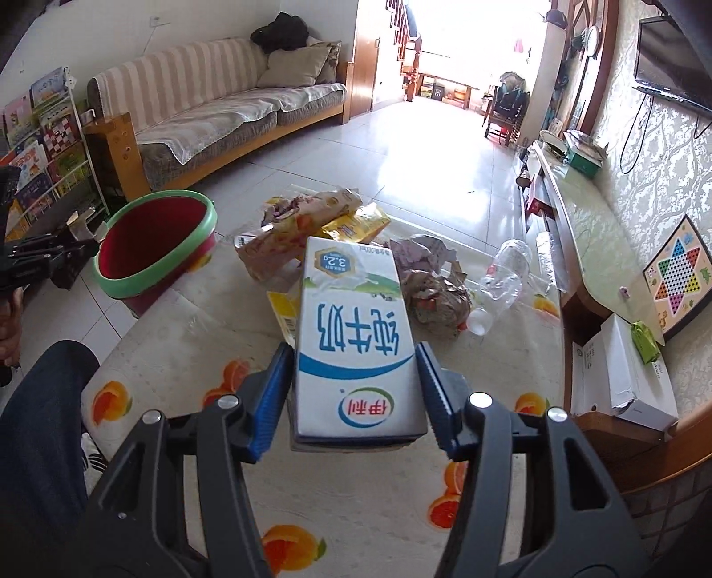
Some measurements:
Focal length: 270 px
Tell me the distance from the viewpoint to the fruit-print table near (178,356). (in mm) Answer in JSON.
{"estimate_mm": 256}
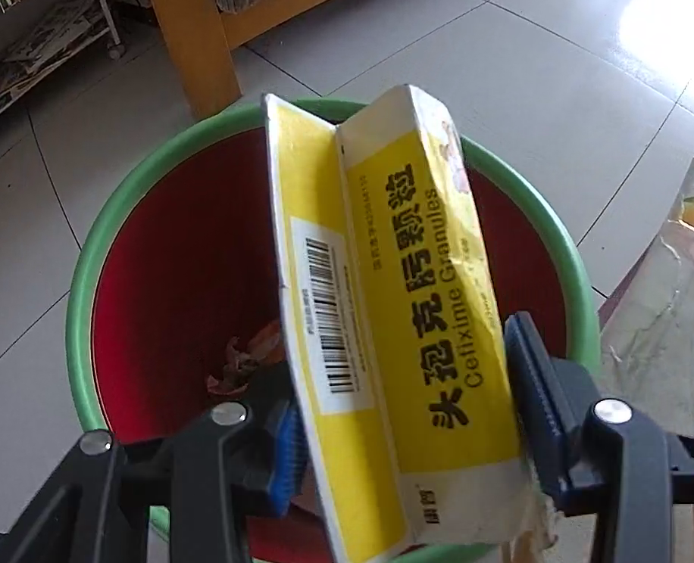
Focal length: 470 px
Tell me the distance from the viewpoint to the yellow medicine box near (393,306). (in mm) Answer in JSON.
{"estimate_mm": 110}
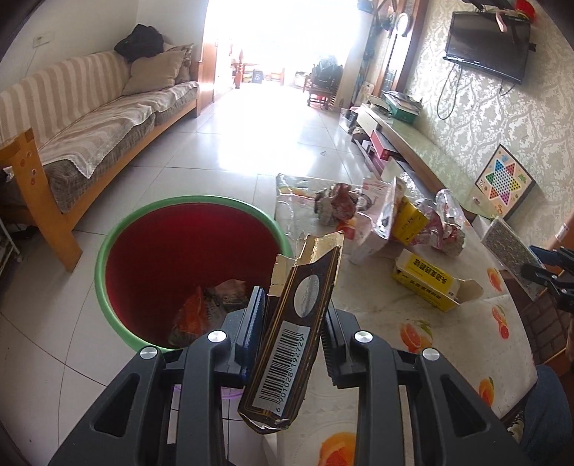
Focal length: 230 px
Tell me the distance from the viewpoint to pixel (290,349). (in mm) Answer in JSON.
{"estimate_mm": 80}
